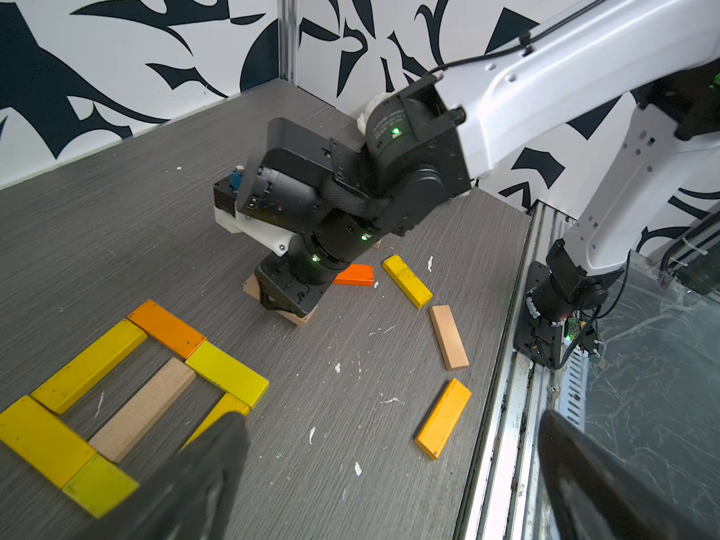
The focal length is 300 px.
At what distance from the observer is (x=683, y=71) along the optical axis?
216 millimetres

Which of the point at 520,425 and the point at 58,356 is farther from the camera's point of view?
the point at 520,425

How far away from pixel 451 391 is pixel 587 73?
1.111 feet

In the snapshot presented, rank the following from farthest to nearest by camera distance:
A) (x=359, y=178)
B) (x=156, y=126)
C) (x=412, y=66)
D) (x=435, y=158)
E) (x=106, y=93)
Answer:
(x=412, y=66), (x=156, y=126), (x=106, y=93), (x=359, y=178), (x=435, y=158)

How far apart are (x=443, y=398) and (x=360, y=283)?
0.191 m

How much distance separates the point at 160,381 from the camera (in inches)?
13.31

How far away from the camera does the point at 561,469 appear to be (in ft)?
0.261

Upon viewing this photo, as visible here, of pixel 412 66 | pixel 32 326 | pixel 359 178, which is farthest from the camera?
pixel 412 66

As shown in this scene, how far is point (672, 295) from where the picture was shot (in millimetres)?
592

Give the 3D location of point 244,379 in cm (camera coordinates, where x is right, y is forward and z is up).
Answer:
(-12.7, 35.3, -11.4)

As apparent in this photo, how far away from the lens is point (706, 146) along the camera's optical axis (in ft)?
0.775

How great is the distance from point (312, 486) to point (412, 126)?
1.088ft

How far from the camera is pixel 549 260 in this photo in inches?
17.24

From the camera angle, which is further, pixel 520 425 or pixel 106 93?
pixel 106 93

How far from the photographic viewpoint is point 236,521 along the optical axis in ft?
0.973

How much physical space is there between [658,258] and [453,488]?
2.332ft

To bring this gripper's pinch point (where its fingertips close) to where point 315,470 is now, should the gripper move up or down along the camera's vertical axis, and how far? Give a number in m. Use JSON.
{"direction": "down", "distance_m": 0.150}

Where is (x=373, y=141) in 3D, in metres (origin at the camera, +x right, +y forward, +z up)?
(0.011, 0.212, 0.086)

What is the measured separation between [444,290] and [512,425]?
0.203 metres

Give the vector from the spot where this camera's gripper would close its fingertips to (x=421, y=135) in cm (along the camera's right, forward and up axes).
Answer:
(3.2, 9.3, 12.9)

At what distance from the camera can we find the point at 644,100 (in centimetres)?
25.3

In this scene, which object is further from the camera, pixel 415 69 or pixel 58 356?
pixel 415 69

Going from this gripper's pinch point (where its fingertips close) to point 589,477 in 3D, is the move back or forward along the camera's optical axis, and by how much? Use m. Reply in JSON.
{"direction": "back", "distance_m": 0.028}

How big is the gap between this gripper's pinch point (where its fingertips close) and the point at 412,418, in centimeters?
31.1

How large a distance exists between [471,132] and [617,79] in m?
0.109

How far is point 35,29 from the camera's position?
1.423ft

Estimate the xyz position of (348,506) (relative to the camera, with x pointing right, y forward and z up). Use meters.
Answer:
(-0.010, 0.315, -0.225)
